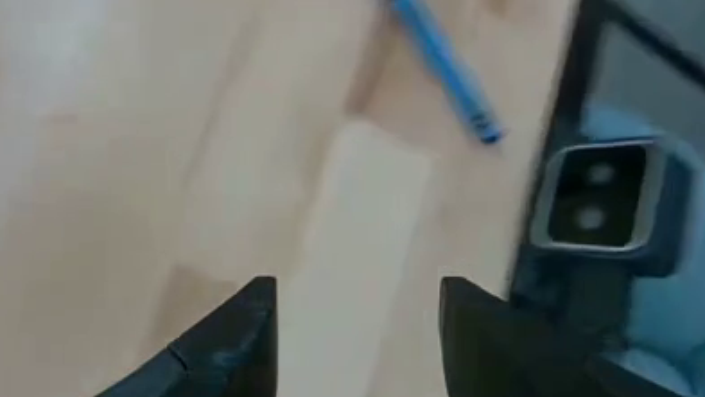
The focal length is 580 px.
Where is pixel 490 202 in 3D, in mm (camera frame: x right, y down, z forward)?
(56, 1, 242)

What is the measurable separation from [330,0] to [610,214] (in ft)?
0.420

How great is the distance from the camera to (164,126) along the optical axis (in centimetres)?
17.7

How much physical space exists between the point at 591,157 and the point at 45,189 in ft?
0.639

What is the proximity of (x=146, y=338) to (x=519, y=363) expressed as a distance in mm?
129

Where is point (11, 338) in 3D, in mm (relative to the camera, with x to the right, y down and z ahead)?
(-94, 38, 152)

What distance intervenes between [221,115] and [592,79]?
18.2cm

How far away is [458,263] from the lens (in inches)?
9.14

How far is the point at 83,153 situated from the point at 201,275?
0.168 feet

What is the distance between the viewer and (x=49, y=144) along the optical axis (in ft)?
0.524

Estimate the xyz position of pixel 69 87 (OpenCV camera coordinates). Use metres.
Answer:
(-0.082, -0.032, 0.163)

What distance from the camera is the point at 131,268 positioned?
0.169m

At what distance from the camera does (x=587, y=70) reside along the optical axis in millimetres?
277

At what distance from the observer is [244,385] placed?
0.235 feet

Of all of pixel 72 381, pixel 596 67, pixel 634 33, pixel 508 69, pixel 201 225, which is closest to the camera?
pixel 72 381

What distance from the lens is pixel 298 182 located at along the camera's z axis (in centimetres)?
19.9

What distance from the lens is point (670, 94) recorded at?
5.551 feet

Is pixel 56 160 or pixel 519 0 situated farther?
pixel 519 0

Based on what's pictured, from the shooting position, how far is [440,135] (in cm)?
23.1

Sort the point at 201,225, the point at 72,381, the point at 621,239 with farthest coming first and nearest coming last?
the point at 621,239
the point at 201,225
the point at 72,381

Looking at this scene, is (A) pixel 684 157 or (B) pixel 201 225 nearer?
(B) pixel 201 225

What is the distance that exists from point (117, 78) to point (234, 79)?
0.121 ft

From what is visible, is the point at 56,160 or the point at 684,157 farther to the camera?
the point at 684,157
